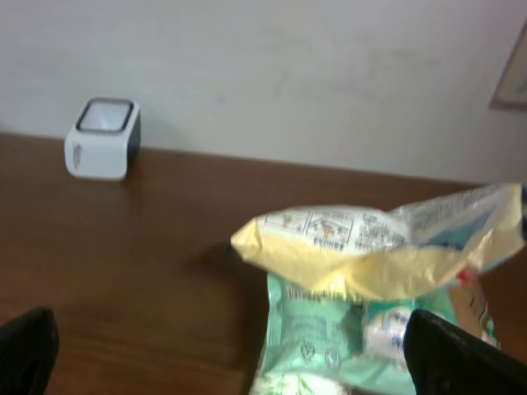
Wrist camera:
left or right of the jaws: the packet at (360, 254)
Right, judging by the image.
In the direction the gripper is pointing, how far off is the packet at (360, 254)?
About 5.5 inches along the axis.
